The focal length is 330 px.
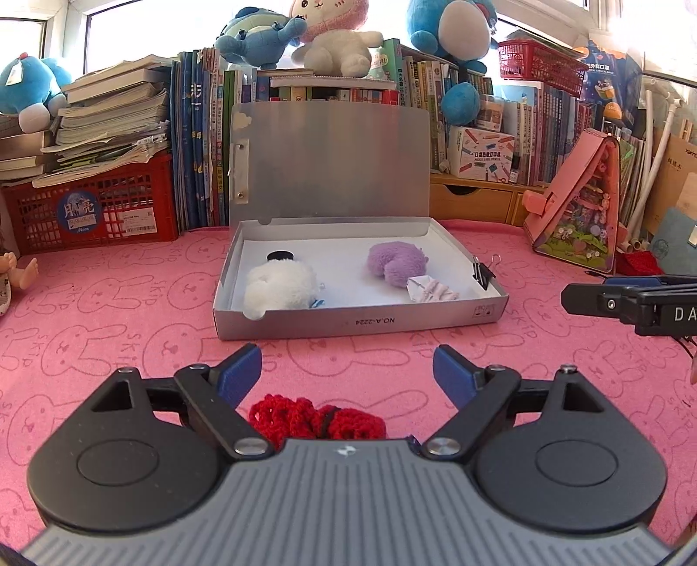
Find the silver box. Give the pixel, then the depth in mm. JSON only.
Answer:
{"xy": [361, 321], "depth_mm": 295}

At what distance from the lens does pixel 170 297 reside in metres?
0.333

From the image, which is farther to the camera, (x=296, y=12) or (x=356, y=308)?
(x=296, y=12)

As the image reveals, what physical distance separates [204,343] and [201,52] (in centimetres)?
39.7

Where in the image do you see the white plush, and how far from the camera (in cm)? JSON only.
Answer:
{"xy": [281, 289], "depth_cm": 29.6}

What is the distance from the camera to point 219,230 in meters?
0.488

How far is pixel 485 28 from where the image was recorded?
469 millimetres

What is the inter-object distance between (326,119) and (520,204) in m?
0.408

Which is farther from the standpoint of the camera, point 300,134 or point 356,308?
point 300,134

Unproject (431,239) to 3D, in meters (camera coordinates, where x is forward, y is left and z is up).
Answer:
(0.496, -0.130, 0.054)

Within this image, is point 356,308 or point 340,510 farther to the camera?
point 356,308

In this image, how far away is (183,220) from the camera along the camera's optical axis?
47.4cm

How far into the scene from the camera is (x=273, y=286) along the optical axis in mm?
298

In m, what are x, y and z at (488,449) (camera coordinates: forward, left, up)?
(0.055, -0.029, -0.036)

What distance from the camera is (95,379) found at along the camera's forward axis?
0.214m

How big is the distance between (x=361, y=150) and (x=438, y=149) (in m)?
0.184

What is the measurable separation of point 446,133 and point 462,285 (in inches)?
13.16

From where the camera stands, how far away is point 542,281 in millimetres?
425

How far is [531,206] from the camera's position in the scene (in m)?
0.515
